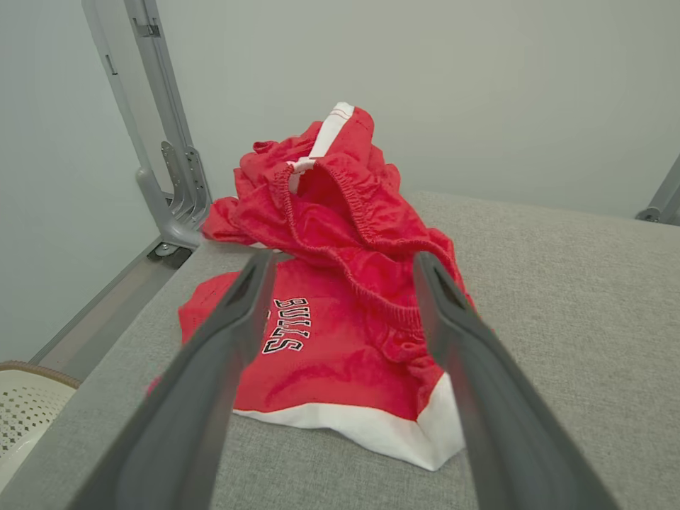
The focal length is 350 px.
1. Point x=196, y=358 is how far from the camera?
Approximately 7 cm.
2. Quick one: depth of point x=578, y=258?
Somewhere near 32 cm.
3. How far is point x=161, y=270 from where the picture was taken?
81 cm from the camera.
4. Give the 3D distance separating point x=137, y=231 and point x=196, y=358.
Around 77 cm, point to point.
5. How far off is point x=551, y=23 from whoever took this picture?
It's roughly 50 cm from the lens.
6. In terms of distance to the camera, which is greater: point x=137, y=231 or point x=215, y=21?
That would be point x=137, y=231.
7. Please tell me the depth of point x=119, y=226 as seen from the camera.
67 cm or so.
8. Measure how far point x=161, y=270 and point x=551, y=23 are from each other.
Roughly 89 cm.
